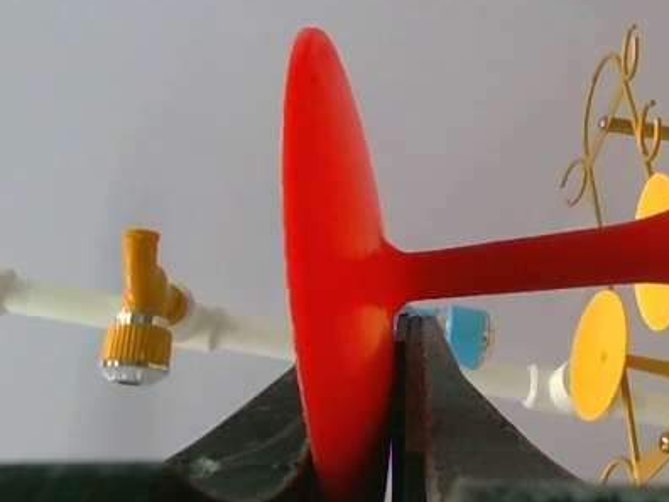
[INFO] distance camera to the spot at pixel 659,49: 0.810 meters.
[INFO] straight-line distance the spot at pixel 666,278 to the spot at pixel 629,409: 0.306 meters.
[INFO] the spot at pixel 36,14 ↔ the spot at pixel 272,68 distance: 0.252 meters.
